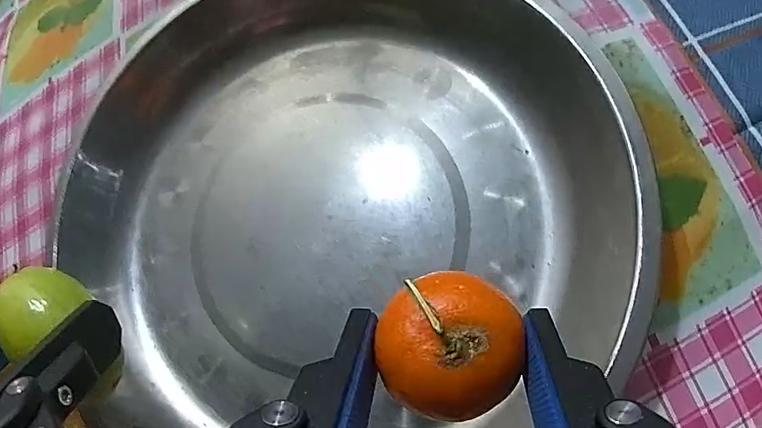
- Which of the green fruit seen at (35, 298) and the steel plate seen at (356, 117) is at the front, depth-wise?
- The green fruit
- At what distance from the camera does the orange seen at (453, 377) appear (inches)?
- 4 in
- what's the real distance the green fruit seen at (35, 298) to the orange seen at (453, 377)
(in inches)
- 5 in
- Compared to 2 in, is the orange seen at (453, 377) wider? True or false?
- False
